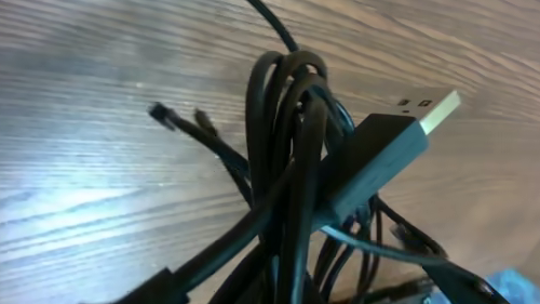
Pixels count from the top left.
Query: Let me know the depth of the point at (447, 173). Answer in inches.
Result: 17.9 inches.
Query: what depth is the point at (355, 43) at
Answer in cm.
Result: 28.9 centimeters.
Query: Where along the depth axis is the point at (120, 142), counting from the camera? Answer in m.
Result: 0.243 meters.
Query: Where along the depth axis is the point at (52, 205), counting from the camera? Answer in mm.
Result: 244 millimeters.
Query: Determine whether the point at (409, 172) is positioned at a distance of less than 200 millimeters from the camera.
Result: No.
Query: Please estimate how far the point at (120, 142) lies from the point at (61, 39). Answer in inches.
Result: 2.8 inches.
